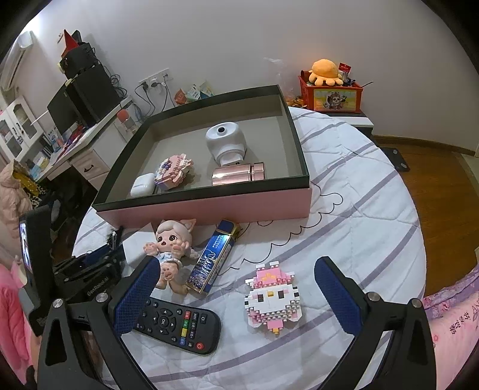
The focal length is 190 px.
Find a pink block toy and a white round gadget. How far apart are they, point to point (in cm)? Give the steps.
Pink block toy: pixel (175, 172), depth ≈ 23.5 cm
White round gadget: pixel (226, 140), depth ≈ 21.5 cm
Offset across the image ≈ 7.8 cm
Depth offset = 23.5 − 21.5 = 2.0 cm
Distance = √(offset across the image² + depth offset²) = √(7.8² + 2.0²) = 8.1 cm
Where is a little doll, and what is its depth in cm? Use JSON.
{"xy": [170, 249], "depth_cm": 16.4}
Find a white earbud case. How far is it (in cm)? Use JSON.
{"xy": [143, 185], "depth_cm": 24.8}
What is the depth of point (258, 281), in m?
0.141
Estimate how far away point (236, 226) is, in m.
0.186
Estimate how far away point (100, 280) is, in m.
0.131
